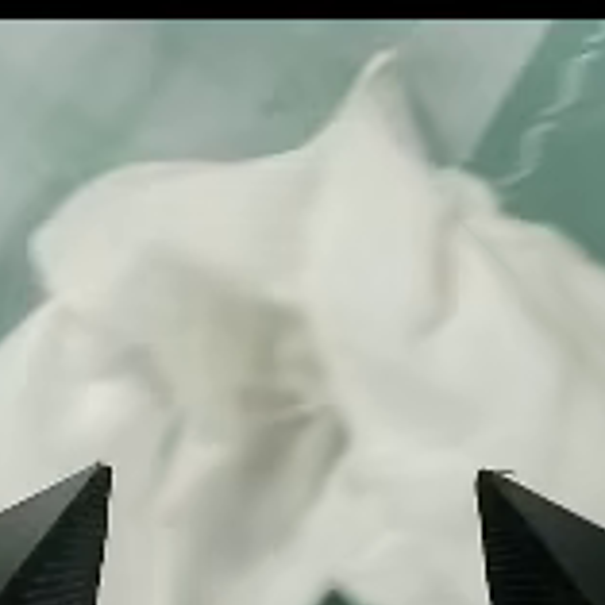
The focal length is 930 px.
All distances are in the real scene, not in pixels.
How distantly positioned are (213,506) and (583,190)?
184 millimetres

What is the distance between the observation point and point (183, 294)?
0.355 metres

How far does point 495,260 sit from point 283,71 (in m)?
0.112

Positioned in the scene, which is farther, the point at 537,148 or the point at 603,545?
the point at 537,148

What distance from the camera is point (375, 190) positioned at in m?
0.353

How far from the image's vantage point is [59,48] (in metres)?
0.377

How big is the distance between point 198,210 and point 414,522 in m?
0.144

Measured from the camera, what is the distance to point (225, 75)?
37.1cm

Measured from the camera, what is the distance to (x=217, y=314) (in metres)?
0.355

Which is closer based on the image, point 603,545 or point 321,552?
point 603,545

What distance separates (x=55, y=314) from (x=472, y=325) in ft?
0.527

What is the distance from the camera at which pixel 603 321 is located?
342mm

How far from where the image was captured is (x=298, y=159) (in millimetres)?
361

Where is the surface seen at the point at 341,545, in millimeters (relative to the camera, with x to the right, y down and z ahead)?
(14, 91, 341)

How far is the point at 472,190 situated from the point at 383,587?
15.3cm

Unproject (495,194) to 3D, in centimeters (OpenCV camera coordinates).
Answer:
(7.3, -4.1, 35.5)

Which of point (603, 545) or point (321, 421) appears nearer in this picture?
point (603, 545)

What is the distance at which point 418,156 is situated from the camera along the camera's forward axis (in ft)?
1.173

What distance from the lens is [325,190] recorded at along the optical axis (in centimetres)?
35.9

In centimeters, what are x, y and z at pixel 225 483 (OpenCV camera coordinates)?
(-2.9, 6.9, 34.9)

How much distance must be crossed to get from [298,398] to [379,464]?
1.56 inches
